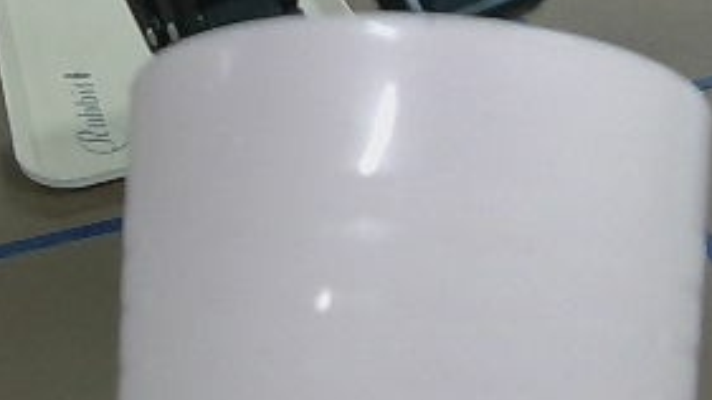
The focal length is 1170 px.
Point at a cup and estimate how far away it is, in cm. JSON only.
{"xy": [416, 231], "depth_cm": 14.7}
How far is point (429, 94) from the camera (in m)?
0.150
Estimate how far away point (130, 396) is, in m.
0.168
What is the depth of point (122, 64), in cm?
73.1
